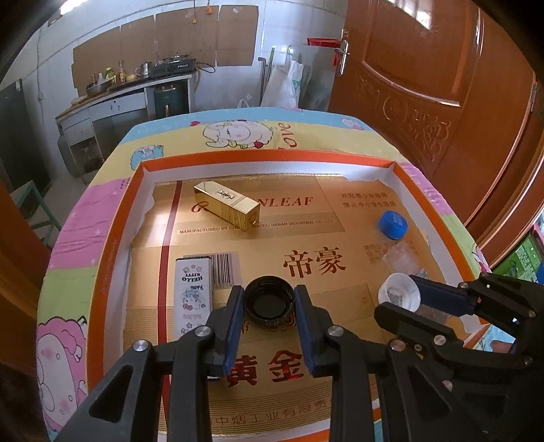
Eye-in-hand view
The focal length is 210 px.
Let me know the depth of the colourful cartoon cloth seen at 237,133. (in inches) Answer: 11.3 in
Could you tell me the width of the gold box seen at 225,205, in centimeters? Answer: 2.5 cm
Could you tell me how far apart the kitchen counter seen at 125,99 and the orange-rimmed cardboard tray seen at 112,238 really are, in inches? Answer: 61.4 in
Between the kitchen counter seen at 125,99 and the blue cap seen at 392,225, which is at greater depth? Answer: The kitchen counter
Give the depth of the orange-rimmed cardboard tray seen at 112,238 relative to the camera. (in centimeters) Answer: 11.8 cm
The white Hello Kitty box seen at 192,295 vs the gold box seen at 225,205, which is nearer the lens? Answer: The white Hello Kitty box
